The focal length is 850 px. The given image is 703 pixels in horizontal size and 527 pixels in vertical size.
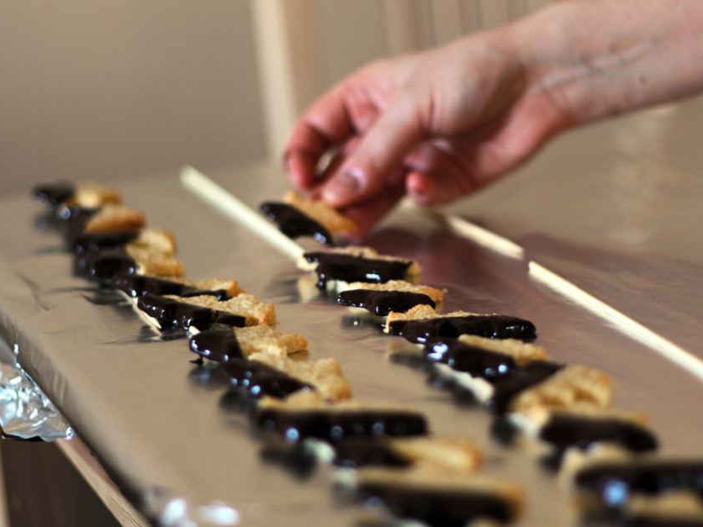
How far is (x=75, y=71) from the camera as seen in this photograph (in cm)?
307

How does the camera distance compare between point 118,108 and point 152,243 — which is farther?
point 118,108

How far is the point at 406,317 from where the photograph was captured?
0.82 meters

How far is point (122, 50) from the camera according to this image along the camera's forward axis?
10.3ft

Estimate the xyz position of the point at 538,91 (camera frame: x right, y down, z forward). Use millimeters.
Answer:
(302, -278, 1364)

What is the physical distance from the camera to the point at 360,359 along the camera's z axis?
770mm

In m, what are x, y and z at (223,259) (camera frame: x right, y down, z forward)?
(-0.17, -0.01, 1.13)

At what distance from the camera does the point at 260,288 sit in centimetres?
100

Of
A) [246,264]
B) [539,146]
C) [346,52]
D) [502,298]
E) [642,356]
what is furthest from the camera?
[346,52]

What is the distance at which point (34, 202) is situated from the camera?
1.46m

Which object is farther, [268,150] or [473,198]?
[268,150]

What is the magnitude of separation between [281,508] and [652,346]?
412mm

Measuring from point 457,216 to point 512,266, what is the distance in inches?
10.4

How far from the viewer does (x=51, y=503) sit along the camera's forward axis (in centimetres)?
115

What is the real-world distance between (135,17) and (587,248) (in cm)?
250

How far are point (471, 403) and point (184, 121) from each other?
286 centimetres

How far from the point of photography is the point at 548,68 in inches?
53.2

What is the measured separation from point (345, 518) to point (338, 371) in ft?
0.68

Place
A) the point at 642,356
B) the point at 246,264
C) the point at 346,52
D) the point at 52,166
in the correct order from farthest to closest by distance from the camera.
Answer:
the point at 346,52
the point at 52,166
the point at 246,264
the point at 642,356

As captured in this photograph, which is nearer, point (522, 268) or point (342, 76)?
point (522, 268)

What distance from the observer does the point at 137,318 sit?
2.97 feet

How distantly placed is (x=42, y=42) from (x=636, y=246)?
8.24 feet

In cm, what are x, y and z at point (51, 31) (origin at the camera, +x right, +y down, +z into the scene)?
(-105, -82, 300)
